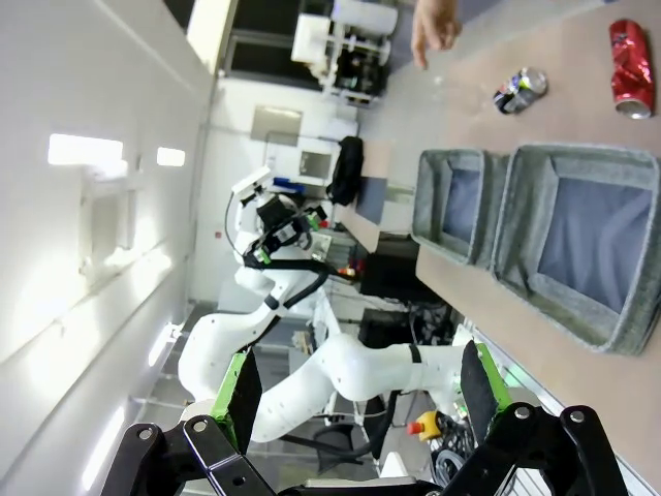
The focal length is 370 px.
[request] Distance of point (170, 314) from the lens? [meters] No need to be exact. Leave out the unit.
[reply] 4.9
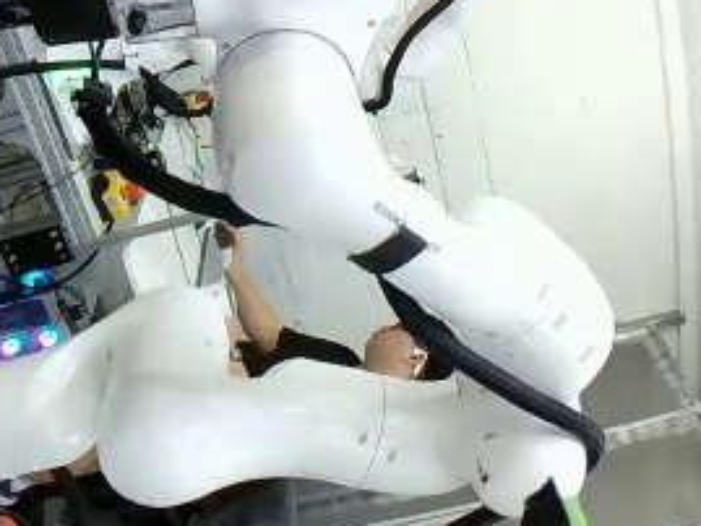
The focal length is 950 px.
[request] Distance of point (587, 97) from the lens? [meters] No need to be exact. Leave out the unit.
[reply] 3.6
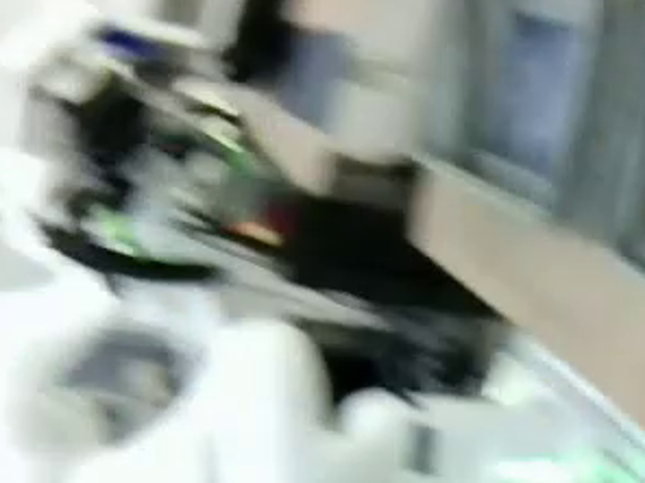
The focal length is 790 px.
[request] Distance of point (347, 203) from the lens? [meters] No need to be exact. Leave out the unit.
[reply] 1.9
